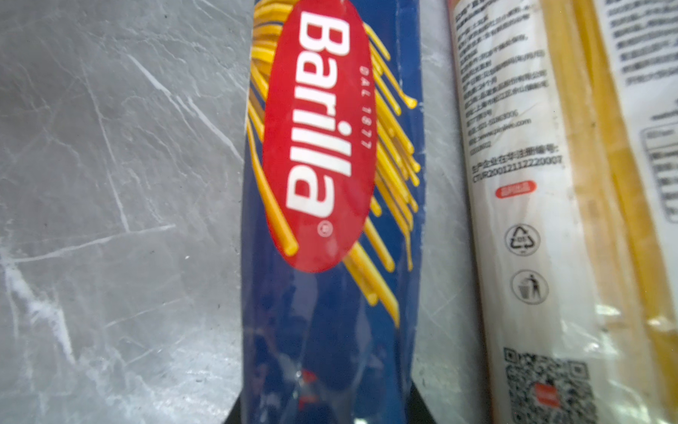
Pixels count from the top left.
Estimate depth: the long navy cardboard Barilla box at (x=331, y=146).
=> approximately 67 mm
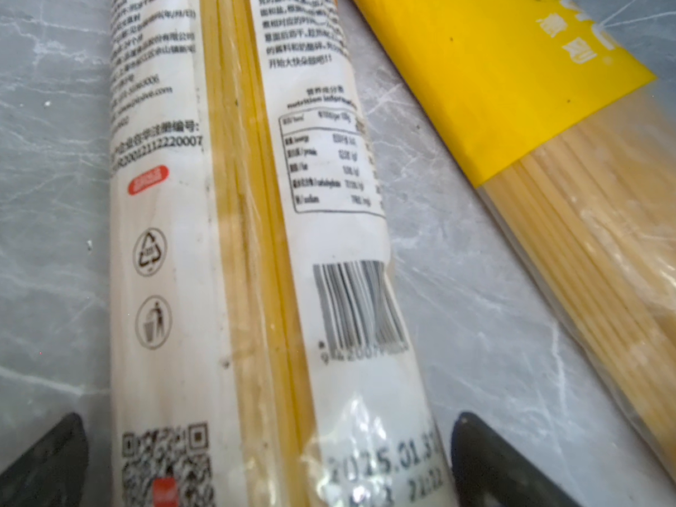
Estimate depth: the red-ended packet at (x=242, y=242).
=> approximately 84 mm
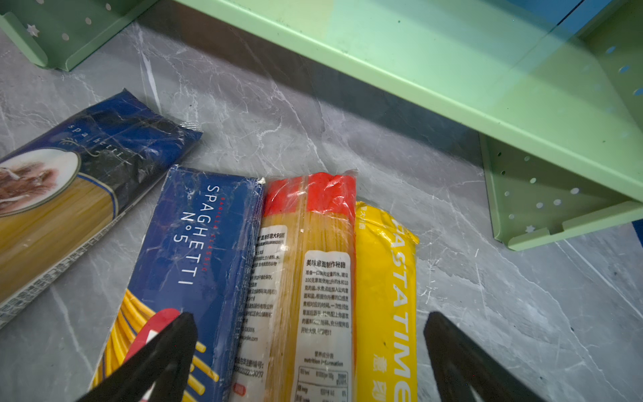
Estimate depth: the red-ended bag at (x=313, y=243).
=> approximately 163 mm
